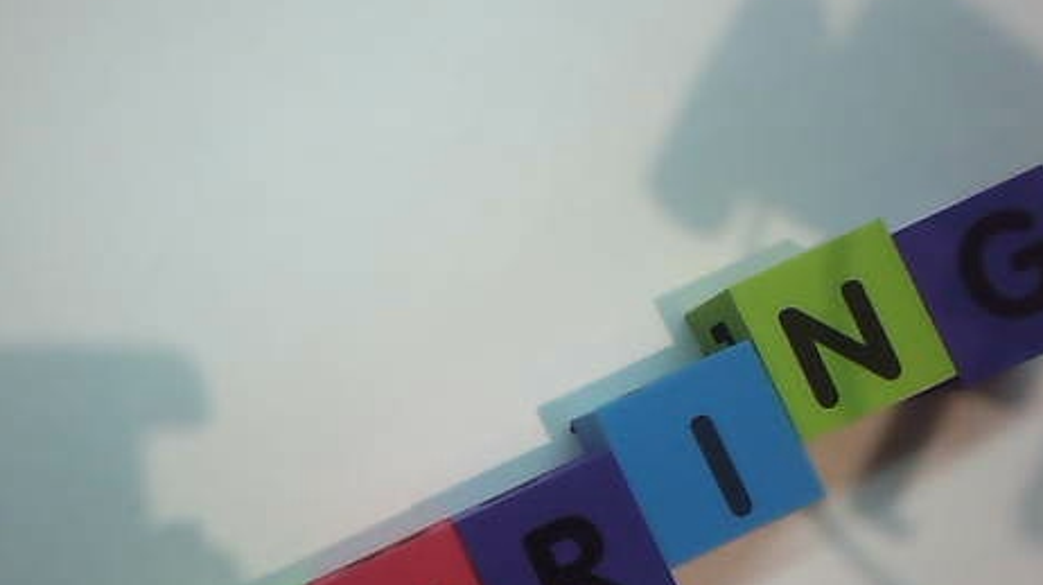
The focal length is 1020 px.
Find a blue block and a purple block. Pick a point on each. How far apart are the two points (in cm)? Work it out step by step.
Blue block: pixel (705, 441), depth ~ 29.5 cm
Purple block: pixel (1005, 274), depth ~ 29.8 cm
Gap across the image ~ 10.0 cm
Depth gap = 29.8 - 29.5 = 0.3 cm
Straight-line distance = sqrt(gap across the image**2 + depth gap**2) = sqrt(10.0**2 + 0.3**2) = 10.0 cm
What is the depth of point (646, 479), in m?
0.295
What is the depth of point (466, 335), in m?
0.349
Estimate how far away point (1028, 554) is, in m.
0.343
